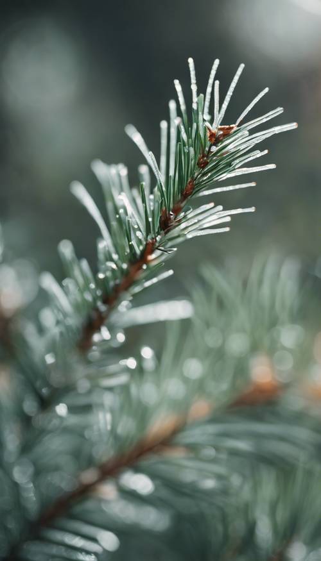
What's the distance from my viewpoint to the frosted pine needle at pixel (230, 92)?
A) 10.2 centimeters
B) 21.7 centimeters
B
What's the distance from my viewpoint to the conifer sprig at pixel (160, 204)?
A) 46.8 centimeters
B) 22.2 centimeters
B
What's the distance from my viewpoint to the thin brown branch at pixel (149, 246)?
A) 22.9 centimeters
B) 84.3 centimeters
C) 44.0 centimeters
A
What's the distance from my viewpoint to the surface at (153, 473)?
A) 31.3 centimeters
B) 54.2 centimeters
A
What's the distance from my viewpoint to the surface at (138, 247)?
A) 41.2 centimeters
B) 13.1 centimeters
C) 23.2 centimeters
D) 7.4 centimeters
C
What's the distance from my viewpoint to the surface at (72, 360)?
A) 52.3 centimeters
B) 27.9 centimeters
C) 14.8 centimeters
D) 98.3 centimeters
B
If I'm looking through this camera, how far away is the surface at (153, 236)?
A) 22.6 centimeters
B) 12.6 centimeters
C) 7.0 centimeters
A
